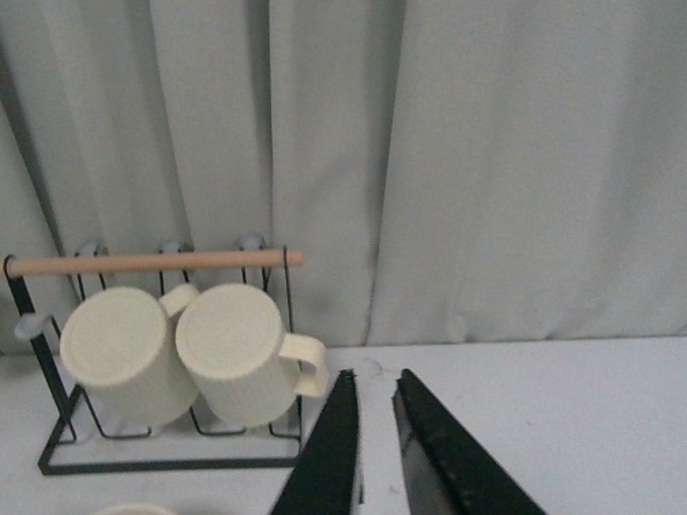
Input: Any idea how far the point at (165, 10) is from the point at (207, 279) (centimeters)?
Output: 20.2 cm
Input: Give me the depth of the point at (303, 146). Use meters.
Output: 0.419 m
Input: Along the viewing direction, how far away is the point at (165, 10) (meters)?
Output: 0.353 m
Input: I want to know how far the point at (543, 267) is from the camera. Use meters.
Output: 0.522 m
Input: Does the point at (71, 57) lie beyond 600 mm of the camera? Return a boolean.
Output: false
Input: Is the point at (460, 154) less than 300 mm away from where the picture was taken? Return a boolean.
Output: false
